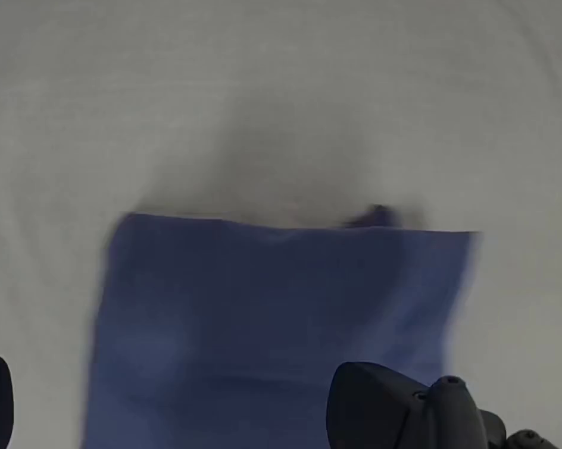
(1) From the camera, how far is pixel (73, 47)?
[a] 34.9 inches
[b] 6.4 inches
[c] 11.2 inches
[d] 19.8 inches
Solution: c
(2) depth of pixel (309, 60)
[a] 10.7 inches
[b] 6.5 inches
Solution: a
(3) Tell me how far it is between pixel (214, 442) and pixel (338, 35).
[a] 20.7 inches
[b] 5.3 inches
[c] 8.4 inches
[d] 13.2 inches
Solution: d
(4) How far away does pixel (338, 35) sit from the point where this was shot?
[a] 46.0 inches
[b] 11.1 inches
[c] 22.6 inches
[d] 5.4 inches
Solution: b
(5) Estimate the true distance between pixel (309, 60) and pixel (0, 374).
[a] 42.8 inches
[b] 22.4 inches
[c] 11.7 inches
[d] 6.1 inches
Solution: c
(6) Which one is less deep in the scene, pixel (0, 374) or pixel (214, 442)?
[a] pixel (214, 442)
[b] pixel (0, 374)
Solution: b
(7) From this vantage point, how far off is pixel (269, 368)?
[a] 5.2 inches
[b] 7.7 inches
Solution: b
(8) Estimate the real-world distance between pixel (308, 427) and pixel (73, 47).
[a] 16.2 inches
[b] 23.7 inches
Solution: a
